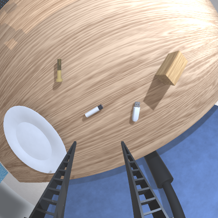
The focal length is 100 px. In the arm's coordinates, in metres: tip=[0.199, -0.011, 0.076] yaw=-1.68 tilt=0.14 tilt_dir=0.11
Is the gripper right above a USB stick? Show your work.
USB stick: pixel (135, 111)
Where the gripper would land: (100, 116)
Error right in the picture ≈ 0.083 m
Error up in the picture ≈ 0.015 m
Picture right, in the arm's axes = (cos(yaw), sin(yaw)) = (cos(-1.68), sin(-1.68)) = (-0.109, -0.994)
Picture up, in the arm's axes = (-sin(yaw), cos(yaw)) = (0.994, -0.109)
Move = error right · picture right + error up · picture up = 0.083 · (-0.109, -0.994) + 0.015 · (0.994, -0.109) = (0.006, -0.084) m
Target = tip + move = (0.199, -0.011) + (0.006, -0.084) = (0.205, -0.095) m
Length of the move = √(0.006² + (-0.084)²) = 0.084 m
Lined up (within 0.02 m)? 0.084 ≥ 0.02, so no
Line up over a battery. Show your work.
Battery: pixel (94, 111)
Where the gripper would land: (100, 116)
Error right in the picture ≈ -0.013 m
Error up in the picture ≈ 0.017 m
Picture right, in the arm's axes = (cos(yaw), sin(yaw)) = (cos(-1.68), sin(-1.68)) = (-0.109, -0.994)
Picture up, in the arm's axes = (-sin(yaw), cos(yaw)) = (0.994, -0.109)
Move = error right · picture right + error up · picture up = -0.013 · (-0.109, -0.994) + 0.017 · (0.994, -0.109) = (0.018, 0.011) m
Target = tip + move = (0.199, -0.011) + (0.018, 0.011) = (0.217, 0.000) m
Length of the move = √(0.018² + 0.011²) = 0.021 m
Already lined up (within 0.02 m)? 0.021 ≥ 0.02, so no
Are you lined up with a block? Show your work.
Block: pixel (171, 68)
Where the gripper would land: (100, 116)
Error right in the picture ≈ 0.148 m
Error up in the picture ≈ 0.119 m
Picture right, in the arm's axes = (cos(yaw), sin(yaw)) = (cos(-1.68), sin(-1.68)) = (-0.109, -0.994)
Picture up, in the arm's axes = (-sin(yaw), cos(yaw)) = (0.994, -0.109)
Move = error right · picture right + error up · picture up = 0.148 · (-0.109, -0.994) + 0.119 · (0.994, -0.109) = (0.102, -0.160) m
Target = tip + move = (0.199, -0.011) + (0.102, -0.160) = (0.301, -0.171) m
Length of the move = √(0.102² + (-0.160)²) = 0.190 m
Lined up (within 0.02 m)? 0.190 ≥ 0.02, so no
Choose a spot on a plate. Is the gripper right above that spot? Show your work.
Plate: pixel (33, 139)
Where the gripper would land: (100, 116)
Error right in the picture ≈ -0.210 m
Error up in the picture ≈ -0.083 m
Picture right, in the arm's axes = (cos(yaw), sin(yaw)) = (cos(-1.68), sin(-1.68)) = (-0.109, -0.994)
Picture up, in the arm's axes = (-sin(yaw), cos(yaw)) = (0.994, -0.109)
Move = error right · picture right + error up · picture up = -0.210 · (-0.109, -0.994) + (-0.083) · (0.994, -0.109) = (-0.060, 0.218) m
Target = tip + move = (0.199, -0.011) + (-0.060, 0.218) = (0.139, 0.207) m
Length of the move = √((-0.060)² + 0.218²) = 0.226 m
Lined up (within 0.02 m)? 0.226 ≥ 0.02, so no
